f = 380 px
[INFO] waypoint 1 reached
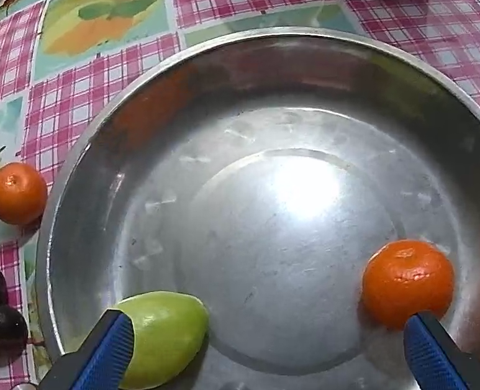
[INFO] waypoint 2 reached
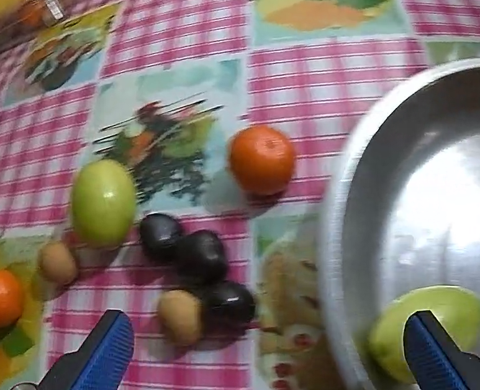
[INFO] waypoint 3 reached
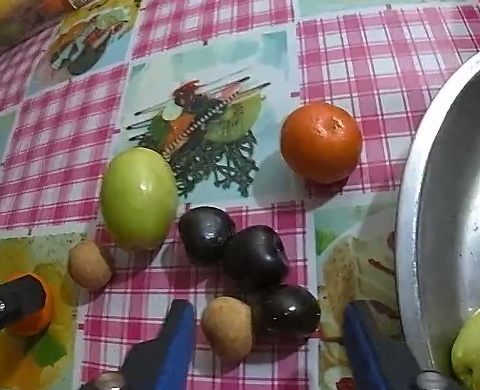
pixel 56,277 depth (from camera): 21 centimeters
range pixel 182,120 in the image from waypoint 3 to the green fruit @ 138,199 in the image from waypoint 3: 7 centimeters
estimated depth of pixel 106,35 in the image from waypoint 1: 26 centimeters
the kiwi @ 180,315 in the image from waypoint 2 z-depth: 17 centimeters
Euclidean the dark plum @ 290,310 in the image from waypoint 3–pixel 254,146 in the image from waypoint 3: 9 centimeters
